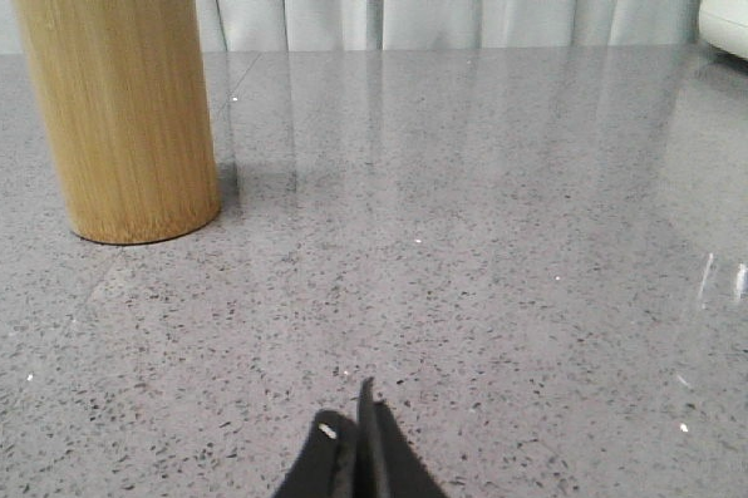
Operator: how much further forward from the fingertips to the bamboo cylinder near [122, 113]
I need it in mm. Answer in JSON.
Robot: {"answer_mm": 190}
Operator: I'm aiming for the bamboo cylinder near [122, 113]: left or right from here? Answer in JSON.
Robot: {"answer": "left"}
